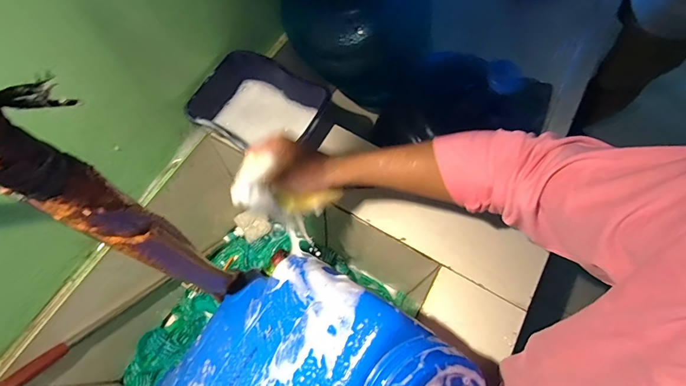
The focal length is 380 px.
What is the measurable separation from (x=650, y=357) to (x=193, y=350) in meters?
0.488

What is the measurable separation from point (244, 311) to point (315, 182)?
0.606ft

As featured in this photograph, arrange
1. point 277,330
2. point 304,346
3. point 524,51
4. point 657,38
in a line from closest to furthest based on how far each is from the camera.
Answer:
1. point 304,346
2. point 277,330
3. point 657,38
4. point 524,51

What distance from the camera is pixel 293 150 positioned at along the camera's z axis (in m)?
0.463

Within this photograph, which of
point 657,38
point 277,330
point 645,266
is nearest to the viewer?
point 645,266

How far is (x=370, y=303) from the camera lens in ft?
1.166

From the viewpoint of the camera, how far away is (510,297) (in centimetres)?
58.4

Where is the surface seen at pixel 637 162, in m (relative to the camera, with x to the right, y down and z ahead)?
(0.226, -0.024, 0.292)

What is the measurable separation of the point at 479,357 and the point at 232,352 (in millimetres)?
351

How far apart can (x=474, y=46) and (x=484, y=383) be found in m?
1.241

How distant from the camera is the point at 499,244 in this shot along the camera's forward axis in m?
0.599

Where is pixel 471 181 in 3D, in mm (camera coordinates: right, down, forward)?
(138, -12, 409)

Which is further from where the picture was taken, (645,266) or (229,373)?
(229,373)

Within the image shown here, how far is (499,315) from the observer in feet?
1.892

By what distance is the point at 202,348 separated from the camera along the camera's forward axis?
1.600 feet

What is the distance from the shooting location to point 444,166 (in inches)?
16.30

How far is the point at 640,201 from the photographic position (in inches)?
10.25

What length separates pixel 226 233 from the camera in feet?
3.064

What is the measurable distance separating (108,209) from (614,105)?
1569 mm

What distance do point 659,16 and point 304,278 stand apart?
1.118 metres

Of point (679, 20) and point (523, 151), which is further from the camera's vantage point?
point (679, 20)

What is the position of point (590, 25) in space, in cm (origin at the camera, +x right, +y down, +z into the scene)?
(80.1, -54.5, 123.5)
